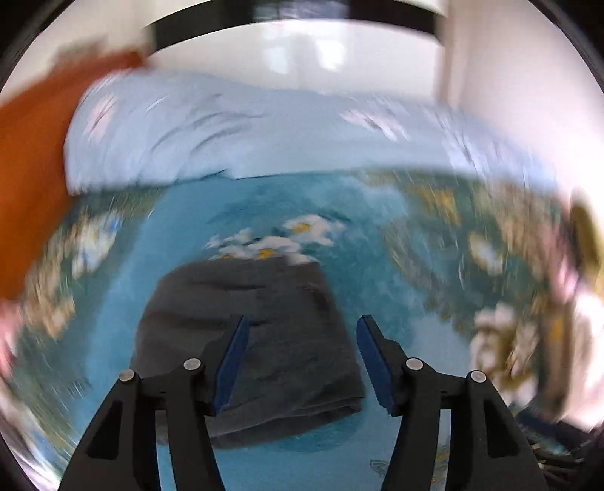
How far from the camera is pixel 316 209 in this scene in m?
0.385

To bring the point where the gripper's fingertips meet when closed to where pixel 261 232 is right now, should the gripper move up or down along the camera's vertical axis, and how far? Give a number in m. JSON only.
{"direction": "up", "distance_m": 0.076}

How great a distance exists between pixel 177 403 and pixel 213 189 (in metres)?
0.460

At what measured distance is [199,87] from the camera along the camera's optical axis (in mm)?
555

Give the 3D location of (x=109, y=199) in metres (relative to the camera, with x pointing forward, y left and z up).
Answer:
(0.488, 0.560, 0.175)

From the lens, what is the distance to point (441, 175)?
465mm

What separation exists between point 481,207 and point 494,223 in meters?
0.051

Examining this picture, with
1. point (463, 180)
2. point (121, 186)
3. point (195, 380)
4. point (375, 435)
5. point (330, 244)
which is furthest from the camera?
point (121, 186)

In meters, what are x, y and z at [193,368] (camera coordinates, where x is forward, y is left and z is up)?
(0.071, 0.039, -0.040)

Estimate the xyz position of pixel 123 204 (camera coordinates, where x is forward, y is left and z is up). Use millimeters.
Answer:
(460, 460, 143)

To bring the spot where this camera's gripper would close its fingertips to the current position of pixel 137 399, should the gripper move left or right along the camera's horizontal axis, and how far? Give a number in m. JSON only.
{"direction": "left", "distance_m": 0.054}

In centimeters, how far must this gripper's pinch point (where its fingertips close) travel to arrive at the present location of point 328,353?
5.7

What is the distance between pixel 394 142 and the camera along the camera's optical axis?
501mm

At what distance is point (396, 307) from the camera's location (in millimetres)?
260

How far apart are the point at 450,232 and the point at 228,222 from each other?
0.384 meters

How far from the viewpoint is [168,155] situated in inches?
18.63

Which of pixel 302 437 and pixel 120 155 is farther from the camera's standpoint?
pixel 120 155

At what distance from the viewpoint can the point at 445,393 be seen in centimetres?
6.1

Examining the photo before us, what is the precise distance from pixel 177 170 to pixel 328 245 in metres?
0.427

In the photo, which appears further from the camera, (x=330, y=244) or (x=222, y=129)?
(x=222, y=129)

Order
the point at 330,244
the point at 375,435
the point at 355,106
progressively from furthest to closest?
the point at 355,106
the point at 330,244
the point at 375,435

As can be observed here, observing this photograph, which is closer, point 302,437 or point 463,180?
point 302,437

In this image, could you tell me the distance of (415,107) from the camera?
0.718 m

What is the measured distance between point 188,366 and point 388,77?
1918mm

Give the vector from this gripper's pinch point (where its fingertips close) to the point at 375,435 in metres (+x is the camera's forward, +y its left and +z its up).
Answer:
(0.037, -0.072, -0.136)

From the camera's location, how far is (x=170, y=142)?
468mm

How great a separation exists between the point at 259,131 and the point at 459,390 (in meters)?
0.590
